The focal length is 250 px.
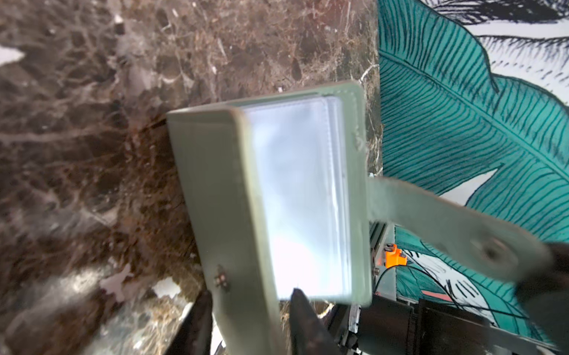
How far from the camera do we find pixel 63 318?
77mm

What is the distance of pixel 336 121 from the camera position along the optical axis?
4.28 inches

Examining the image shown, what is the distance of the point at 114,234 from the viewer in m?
0.09

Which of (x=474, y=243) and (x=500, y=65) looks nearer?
(x=474, y=243)

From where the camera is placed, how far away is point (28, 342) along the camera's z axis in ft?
0.23

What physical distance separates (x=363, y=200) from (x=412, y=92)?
45.9 centimetres

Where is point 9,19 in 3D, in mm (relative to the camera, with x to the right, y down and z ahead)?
(-79, -43, 58)

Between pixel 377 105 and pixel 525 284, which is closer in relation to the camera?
pixel 525 284

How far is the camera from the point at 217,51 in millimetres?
127

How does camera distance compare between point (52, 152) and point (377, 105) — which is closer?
point (52, 152)

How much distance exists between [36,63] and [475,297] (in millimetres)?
754

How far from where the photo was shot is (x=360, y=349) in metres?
0.33

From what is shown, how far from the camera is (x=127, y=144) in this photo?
0.09 m

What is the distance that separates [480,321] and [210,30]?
32.7 cm

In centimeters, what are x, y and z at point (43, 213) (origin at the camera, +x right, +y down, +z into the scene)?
(-7.7, 1.1, 7.0)

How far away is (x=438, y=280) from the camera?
625 mm

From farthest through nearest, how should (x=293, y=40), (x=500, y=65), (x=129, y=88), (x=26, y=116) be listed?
(x=500, y=65) > (x=293, y=40) > (x=129, y=88) > (x=26, y=116)

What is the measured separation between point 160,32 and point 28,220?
8.2 cm

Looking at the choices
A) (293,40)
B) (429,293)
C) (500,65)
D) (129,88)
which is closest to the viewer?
(129,88)

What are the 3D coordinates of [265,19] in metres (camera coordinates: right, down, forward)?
(-0.013, -0.100, 0.162)

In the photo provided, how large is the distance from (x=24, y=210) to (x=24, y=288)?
2.3cm

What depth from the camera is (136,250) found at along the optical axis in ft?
0.32

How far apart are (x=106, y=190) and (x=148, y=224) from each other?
2.2 centimetres
